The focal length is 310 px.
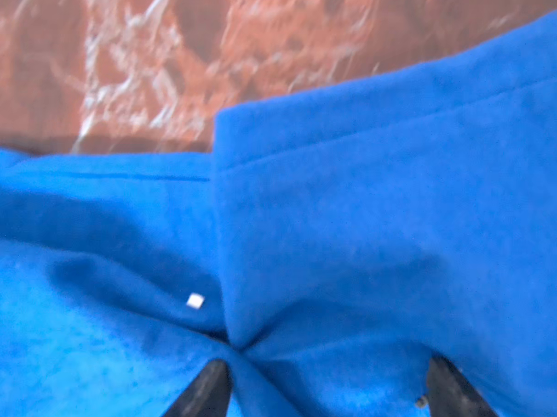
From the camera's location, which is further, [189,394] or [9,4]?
[9,4]

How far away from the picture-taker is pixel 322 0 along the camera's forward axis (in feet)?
0.286

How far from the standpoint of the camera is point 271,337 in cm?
9.8

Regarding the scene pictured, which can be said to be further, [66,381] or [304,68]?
[66,381]

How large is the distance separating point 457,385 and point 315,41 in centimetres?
9.6

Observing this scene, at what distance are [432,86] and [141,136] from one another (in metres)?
0.091

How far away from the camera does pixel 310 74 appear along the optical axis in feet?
0.298

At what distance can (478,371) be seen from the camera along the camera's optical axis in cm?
8.3

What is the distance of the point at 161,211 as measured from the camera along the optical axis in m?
0.106

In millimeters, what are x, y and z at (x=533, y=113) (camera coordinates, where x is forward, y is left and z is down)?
(75, -70, -24)

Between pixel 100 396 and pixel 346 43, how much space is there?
0.428 feet

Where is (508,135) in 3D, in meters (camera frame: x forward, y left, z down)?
(0.076, -0.064, -0.019)

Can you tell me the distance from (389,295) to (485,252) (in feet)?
0.095

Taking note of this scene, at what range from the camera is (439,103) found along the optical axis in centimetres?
8.1

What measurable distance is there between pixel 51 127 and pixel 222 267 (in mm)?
74

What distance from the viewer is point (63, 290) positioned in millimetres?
106

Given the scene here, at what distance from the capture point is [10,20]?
0.376 ft

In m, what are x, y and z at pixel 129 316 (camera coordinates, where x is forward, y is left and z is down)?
(0.106, 0.045, 0.031)

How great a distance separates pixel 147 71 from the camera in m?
0.104

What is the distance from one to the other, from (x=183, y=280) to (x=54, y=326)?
4.0 cm
